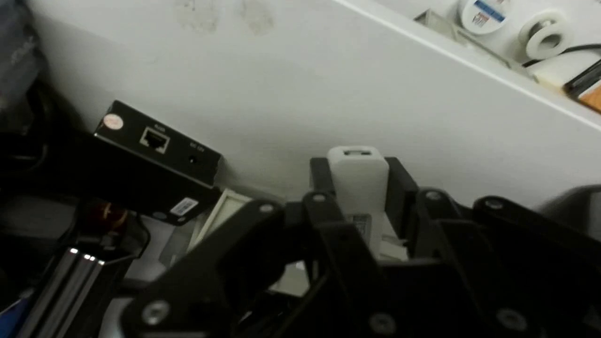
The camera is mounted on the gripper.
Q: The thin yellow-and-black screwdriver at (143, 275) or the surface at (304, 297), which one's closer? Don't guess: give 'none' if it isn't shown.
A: none
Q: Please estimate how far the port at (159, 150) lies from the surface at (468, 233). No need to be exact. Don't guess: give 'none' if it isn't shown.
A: 8 inches
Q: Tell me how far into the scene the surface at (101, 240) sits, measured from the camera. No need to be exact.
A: 12 inches
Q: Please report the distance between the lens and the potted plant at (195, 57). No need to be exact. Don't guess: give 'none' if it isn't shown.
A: none
